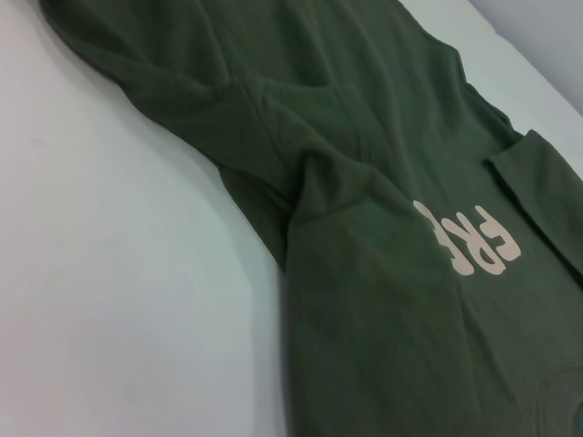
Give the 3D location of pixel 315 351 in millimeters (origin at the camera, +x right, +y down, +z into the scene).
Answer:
(9, 51, 228)

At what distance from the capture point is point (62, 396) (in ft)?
0.579

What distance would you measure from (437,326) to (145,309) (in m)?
0.121

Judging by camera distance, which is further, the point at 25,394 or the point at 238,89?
the point at 238,89

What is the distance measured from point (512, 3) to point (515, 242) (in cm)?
65.7

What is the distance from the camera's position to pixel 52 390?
0.176 m

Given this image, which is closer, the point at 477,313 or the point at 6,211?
the point at 6,211

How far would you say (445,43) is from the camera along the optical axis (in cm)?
64.6

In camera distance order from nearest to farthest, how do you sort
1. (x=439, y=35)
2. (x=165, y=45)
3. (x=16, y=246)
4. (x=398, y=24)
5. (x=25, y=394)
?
(x=25, y=394), (x=16, y=246), (x=165, y=45), (x=398, y=24), (x=439, y=35)

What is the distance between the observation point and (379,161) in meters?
0.331

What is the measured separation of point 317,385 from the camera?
22.0 centimetres

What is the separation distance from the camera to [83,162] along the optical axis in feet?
0.803

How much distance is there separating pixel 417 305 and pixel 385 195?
6.3 centimetres

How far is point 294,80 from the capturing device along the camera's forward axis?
0.401m

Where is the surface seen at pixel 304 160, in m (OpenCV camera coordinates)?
(0.006, -0.028, 0.278)

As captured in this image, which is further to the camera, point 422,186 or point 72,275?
point 422,186

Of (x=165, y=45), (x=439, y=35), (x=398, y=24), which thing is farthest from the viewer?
(x=439, y=35)

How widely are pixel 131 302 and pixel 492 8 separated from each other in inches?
36.61

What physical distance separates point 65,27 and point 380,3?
0.432m

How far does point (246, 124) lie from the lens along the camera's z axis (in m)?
0.278

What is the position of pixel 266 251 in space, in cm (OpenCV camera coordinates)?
(-1.2, 1.6, 27.4)

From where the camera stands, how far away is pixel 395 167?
0.394 metres
